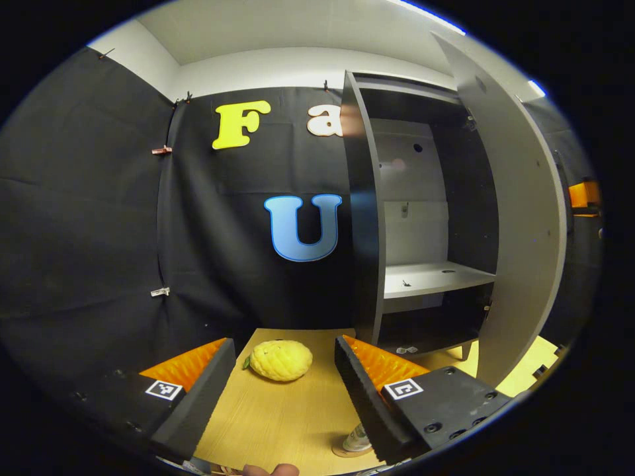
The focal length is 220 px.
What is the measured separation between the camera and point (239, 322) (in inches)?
33.48

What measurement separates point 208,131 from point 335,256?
2.781 ft

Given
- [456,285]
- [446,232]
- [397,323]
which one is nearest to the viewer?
[456,285]

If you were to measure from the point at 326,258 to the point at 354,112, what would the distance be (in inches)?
24.07

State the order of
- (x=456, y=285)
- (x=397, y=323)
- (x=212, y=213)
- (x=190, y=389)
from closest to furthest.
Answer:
(x=190, y=389), (x=456, y=285), (x=397, y=323), (x=212, y=213)

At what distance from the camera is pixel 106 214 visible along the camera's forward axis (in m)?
0.413

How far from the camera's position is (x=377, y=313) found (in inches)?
15.83

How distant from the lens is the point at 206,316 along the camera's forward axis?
31.86 inches

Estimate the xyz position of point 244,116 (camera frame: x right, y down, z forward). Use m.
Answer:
(-0.307, -0.635, 0.773)

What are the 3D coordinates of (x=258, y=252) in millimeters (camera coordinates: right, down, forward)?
(-234, 65, 824)

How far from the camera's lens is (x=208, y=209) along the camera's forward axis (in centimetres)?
77.3

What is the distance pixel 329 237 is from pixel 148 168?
0.822 m

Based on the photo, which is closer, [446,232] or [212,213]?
[446,232]

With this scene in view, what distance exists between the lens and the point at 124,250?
49.7cm

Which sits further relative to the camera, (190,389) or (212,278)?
(212,278)

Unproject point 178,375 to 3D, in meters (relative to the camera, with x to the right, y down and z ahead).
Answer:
(-0.073, 0.089, 0.074)

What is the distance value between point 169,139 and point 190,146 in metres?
0.130

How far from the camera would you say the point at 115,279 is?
44.1 centimetres

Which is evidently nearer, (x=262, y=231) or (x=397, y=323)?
(x=397, y=323)

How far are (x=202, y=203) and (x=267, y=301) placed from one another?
547mm

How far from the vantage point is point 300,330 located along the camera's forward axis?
81.2 cm

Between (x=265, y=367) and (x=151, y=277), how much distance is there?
1.954 ft

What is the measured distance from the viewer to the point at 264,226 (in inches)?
32.18
